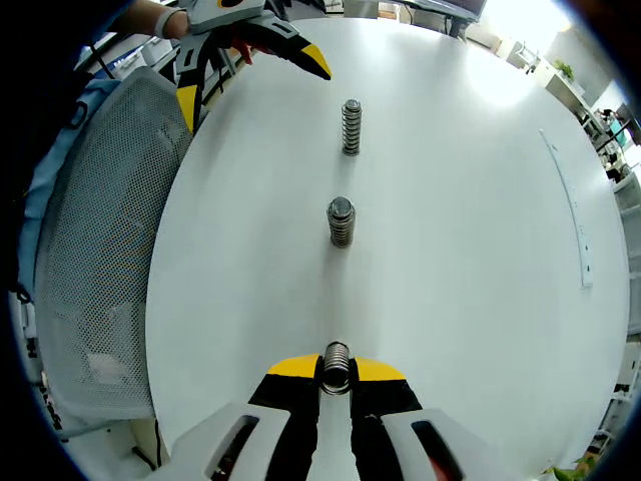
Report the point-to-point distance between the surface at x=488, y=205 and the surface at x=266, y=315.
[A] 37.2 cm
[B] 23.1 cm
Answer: [B] 23.1 cm
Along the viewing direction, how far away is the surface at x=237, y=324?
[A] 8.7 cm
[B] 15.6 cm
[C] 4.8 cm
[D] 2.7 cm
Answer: [B] 15.6 cm
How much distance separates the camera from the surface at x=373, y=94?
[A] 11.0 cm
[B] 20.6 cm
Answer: [B] 20.6 cm
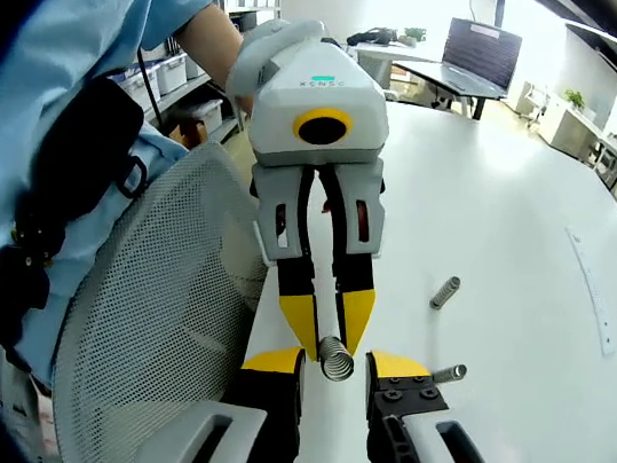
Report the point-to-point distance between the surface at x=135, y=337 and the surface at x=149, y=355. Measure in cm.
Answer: 2.3 cm
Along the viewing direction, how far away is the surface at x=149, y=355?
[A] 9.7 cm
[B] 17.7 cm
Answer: [B] 17.7 cm
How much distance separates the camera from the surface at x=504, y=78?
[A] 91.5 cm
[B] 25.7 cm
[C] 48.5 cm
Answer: [C] 48.5 cm
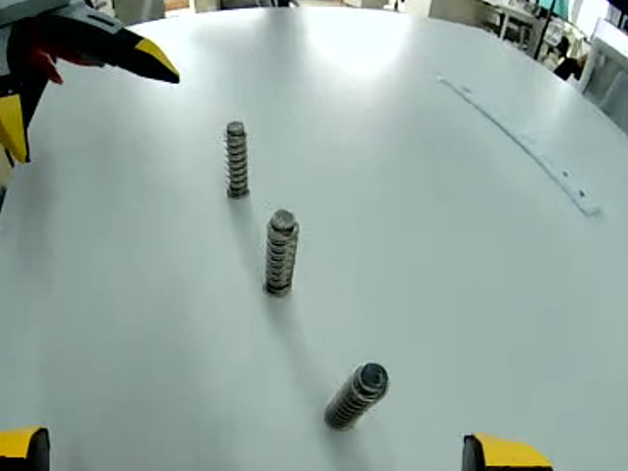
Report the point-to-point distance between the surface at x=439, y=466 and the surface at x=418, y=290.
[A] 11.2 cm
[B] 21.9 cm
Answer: [A] 11.2 cm
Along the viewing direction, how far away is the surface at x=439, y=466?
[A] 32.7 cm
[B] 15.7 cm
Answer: [B] 15.7 cm
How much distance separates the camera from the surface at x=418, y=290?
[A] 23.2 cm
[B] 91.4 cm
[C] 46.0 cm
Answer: [A] 23.2 cm
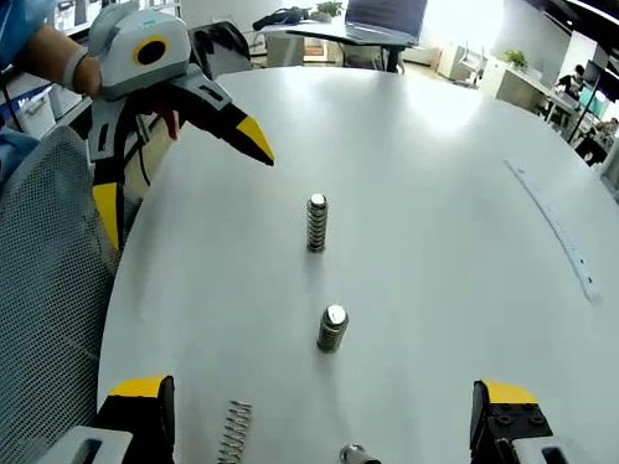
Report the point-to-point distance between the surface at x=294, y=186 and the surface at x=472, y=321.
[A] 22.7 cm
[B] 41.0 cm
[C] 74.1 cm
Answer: [A] 22.7 cm
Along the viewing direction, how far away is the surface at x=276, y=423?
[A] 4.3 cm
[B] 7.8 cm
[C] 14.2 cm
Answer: [C] 14.2 cm
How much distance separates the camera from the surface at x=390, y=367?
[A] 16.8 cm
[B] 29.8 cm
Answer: [A] 16.8 cm
